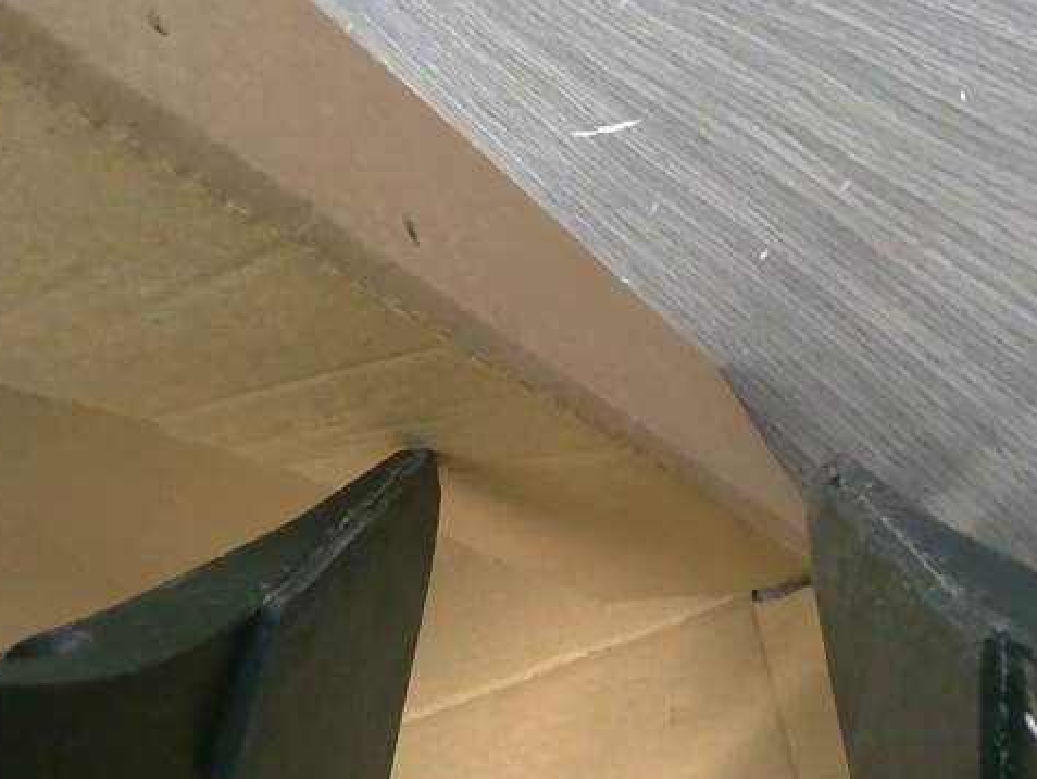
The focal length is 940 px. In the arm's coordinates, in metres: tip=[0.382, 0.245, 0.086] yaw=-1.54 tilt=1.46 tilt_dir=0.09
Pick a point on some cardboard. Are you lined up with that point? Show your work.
Cardboard: pixel (98, 192)
Where the gripper would land if lowered straight down: (615, 471)
Error right in the image: about -0.009 m
Error up in the image: about -0.005 m (as if seen from straight overhead; perspective puts the point's pixel above the landing spot)
Image right, in the arm's axes = (cos(yaw), sin(yaw)) = (cos(-1.54), sin(-1.54)) = (0.031, -1.000)
Image up, in the arm's axes = (-sin(yaw), cos(yaw)) = (1.000, 0.031)
Move = error right * image right + error up * image up = -0.009 * (0.031, -1.000) + (-0.005) * (1.000, 0.031) = (-0.005, 0.009) m
Goal = tip + move = (0.382, 0.245) + (-0.005, 0.009) = (0.377, 0.254) m
Length of the move = sqrt((-0.005)^2 + 0.009^2) = 0.010 m
Lined up (within 0.02 m)? 0.010 < 0.02, so yes
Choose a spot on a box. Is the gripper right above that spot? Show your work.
Box: pixel (142, 275)
Where the gripper would land if lowered straight down: (615, 471)
Error right in the image: about -0.017 m
Error up in the image: about -0.004 m
Image right, in the arm's axes = (cos(yaw), sin(yaw)) = (cos(-1.54), sin(-1.54)) = (0.031, -1.000)
Image up, in the arm's axes = (-sin(yaw), cos(yaw)) = (1.000, 0.031)
Move = error right * image right + error up * image up = -0.017 * (0.031, -1.000) + (-0.004) * (1.000, 0.031) = (-0.005, 0.017) m
Goal = tip + move = (0.382, 0.245) + (-0.005, 0.017) = (0.377, 0.262) m
Length of the move = sqrt((-0.005)^2 + 0.017^2) = 0.018 m
Lined up (within 0.02 m)? 0.018 < 0.02, so yes
